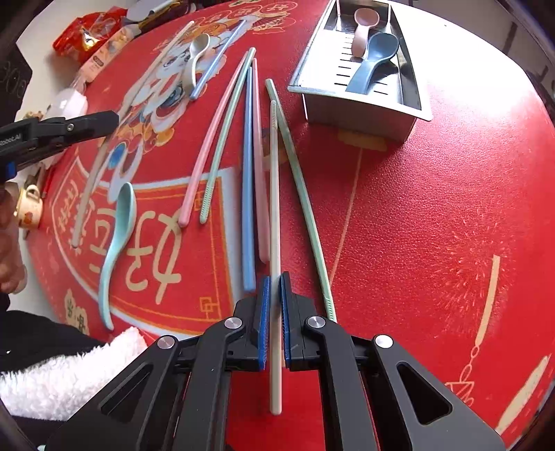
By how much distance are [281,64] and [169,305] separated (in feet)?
0.86

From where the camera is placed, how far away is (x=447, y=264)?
0.363 ft

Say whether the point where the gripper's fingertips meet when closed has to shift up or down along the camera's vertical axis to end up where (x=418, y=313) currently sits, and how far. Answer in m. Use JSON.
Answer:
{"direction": "down", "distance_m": 0.018}

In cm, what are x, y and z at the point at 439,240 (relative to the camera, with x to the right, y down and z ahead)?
(11.5, 0.7, 11.6)

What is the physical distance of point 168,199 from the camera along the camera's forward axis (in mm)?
173

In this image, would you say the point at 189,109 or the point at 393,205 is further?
the point at 189,109

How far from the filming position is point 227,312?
14.0 centimetres

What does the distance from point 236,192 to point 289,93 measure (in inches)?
4.24

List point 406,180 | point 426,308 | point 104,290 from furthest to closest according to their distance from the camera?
point 104,290 > point 406,180 > point 426,308

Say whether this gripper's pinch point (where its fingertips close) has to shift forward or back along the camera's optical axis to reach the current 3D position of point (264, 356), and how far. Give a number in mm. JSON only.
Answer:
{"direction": "back", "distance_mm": 58}

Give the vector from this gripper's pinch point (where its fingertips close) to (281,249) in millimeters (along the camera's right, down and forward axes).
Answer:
(4, -24, 11)

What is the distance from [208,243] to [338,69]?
0.677 ft

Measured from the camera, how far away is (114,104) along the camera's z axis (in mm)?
266

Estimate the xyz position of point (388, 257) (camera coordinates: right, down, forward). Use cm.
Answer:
(7.4, 1.7, 12.3)

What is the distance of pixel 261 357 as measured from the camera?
6.8cm

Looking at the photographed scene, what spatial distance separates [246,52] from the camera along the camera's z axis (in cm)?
19.7

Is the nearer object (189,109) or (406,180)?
(406,180)

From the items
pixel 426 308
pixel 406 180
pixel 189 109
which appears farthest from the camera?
pixel 189 109

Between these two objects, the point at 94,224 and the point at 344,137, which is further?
the point at 94,224

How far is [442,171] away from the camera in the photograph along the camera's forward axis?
0.12 meters

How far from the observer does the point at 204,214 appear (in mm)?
155

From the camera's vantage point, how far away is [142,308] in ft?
0.52

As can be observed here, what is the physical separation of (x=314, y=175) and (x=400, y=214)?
2.63 inches

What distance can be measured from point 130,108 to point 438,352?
0.46 meters

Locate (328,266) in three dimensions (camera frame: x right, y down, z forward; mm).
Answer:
(35, 23, 131)

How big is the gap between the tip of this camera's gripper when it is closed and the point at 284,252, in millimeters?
26

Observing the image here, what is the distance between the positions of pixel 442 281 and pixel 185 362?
15.5 centimetres
